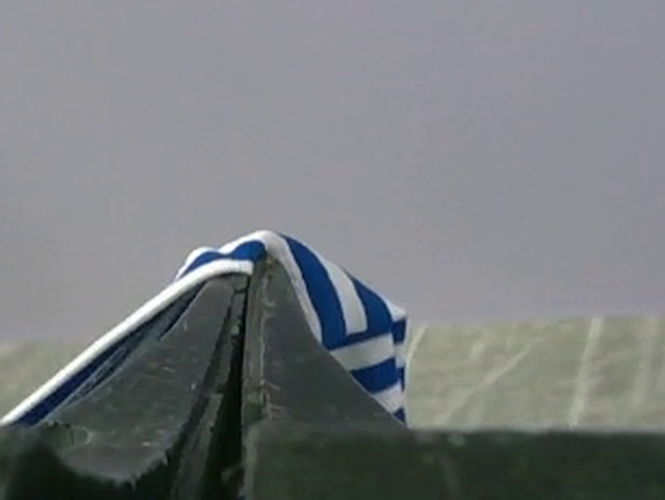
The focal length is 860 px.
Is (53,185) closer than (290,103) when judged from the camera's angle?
No

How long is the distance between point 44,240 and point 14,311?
0.134 m

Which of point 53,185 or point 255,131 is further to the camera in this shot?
point 53,185

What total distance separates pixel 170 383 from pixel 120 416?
10mm

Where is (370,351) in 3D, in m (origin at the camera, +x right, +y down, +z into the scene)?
(0.007, 0.020, 0.170)

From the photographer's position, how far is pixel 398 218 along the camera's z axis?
702 millimetres

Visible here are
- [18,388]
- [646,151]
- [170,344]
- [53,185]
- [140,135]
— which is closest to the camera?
[170,344]

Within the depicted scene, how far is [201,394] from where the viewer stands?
88 mm

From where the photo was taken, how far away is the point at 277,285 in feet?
0.418

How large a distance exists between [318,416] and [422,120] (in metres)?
0.556

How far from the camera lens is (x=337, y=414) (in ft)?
0.268

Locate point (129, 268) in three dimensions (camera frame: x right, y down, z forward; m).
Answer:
(-0.191, 0.017, 0.796)

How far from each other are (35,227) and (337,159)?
0.987ft

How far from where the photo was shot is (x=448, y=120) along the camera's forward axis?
0.619 m

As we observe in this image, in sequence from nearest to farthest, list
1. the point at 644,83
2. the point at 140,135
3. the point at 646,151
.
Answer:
the point at 644,83
the point at 646,151
the point at 140,135

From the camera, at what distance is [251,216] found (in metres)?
0.722

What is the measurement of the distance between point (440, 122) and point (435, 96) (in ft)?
0.079

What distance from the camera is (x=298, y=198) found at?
698 mm

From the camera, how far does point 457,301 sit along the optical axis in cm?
76.8

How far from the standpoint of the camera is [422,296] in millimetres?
769

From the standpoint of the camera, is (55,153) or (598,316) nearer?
(55,153)

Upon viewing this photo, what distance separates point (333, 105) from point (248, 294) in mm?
508

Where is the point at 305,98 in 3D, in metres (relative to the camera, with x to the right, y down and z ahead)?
(-0.020, -0.111, 0.620)
